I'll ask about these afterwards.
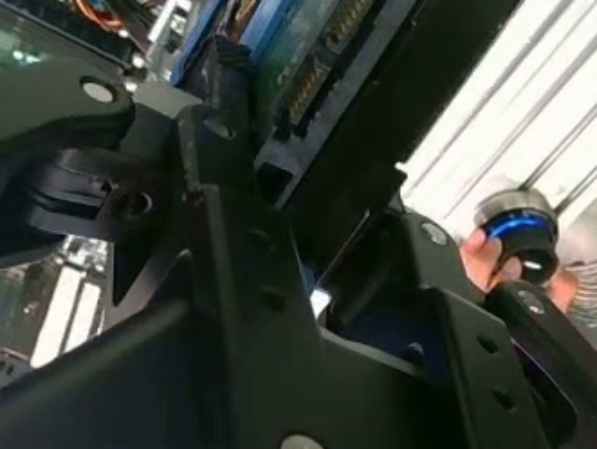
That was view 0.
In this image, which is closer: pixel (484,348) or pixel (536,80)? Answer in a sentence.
Of pixel (484,348) and pixel (536,80), nearest the camera position is pixel (484,348).

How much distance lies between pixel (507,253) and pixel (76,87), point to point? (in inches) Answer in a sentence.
Between pixel (507,253) and pixel (76,87), the distance is 20.2 in.

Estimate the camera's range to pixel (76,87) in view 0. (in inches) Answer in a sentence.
The distance between the lens and pixel (76,87) in view 0 is 4.1 in.

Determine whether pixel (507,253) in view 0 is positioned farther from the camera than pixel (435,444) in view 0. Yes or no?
Yes.

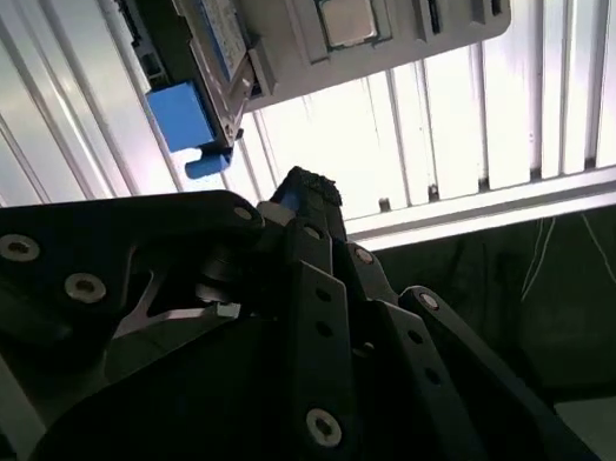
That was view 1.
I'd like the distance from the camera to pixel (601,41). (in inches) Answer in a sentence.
In this image, the depth of pixel (601,41) is roughly 12.9 in.

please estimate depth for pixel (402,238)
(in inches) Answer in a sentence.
In camera coordinates, pixel (402,238) has a depth of 16.1 in.

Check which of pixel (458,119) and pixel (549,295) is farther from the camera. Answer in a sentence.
Looking at pixel (458,119) and pixel (549,295), the one further back is pixel (549,295).

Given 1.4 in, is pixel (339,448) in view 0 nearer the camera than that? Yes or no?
No.

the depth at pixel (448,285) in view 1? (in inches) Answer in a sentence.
The distance from the camera to pixel (448,285) in view 1 is 58.4 in.

